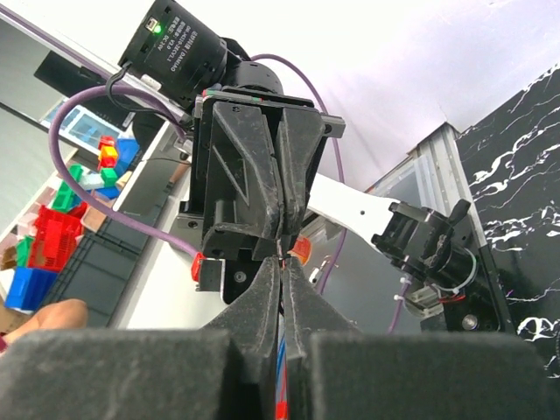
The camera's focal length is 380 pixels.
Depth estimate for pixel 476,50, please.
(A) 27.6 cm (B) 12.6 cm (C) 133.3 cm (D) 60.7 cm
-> D
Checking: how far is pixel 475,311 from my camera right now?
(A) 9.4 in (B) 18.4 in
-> B
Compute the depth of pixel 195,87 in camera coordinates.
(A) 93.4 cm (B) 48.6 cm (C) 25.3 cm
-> C
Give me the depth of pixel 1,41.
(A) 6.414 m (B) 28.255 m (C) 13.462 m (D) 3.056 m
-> D
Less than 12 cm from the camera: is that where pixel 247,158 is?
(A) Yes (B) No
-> B
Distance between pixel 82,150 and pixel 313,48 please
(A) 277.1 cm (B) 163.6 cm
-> A
